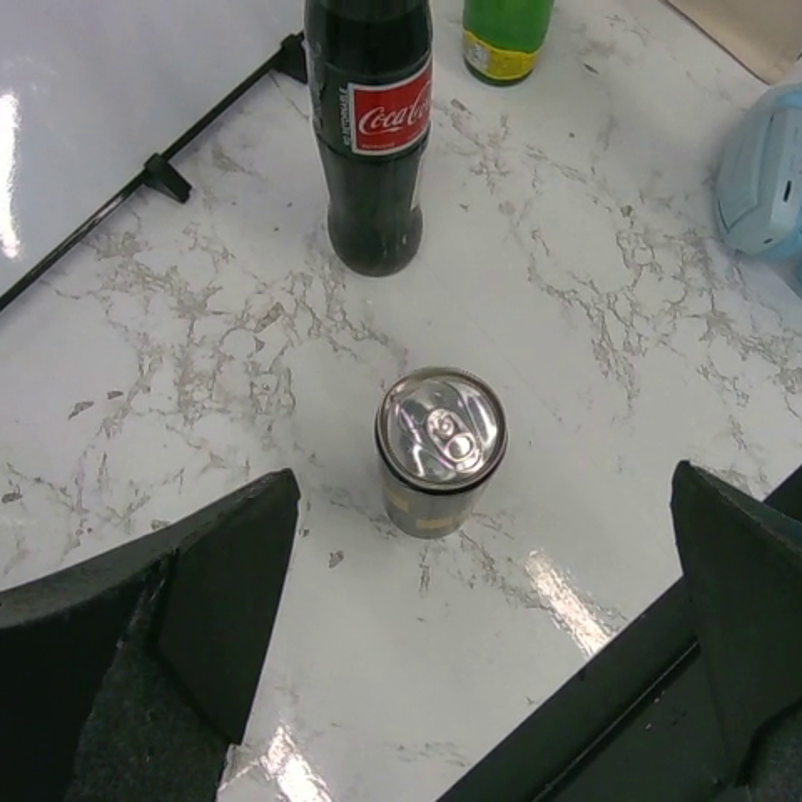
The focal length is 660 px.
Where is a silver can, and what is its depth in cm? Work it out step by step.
Location: (440, 421)
Edge pixels: (378, 452), (503, 452)
Apparent size = 503 − 378 = 125 px
Actual size ≈ 5.2 cm
Depth = focal length × actual size / apparent size = 660 × 5.2 / 125 = 27.5 cm
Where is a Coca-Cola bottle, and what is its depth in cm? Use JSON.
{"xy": [370, 45], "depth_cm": 29.4}
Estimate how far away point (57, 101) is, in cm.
39.6
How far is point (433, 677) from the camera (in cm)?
37.2
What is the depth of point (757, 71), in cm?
59.1
